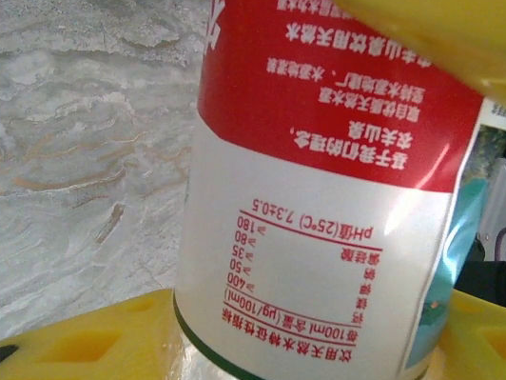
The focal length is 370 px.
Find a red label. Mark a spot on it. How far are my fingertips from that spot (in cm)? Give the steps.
Where the fingertips would meet: pixel (299, 310), depth: about 9.3 cm
Red label: pixel (305, 88), depth: about 5.0 cm
Forward = object depth - fingertip depth = 5.0 - 9.3 = -4.3 cm
Right of the fingertips: about 0.0 cm
Down from the fingertips: about -4.6 cm
Straight-line distance = sqrt(forward^2 + right^2 + down^2) = sqrt((-4.3)^2 + 0.0^2 + (-4.6)^2) = 6.3 cm
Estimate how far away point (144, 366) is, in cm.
6.8
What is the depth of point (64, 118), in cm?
20.1
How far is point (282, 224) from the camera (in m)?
0.054
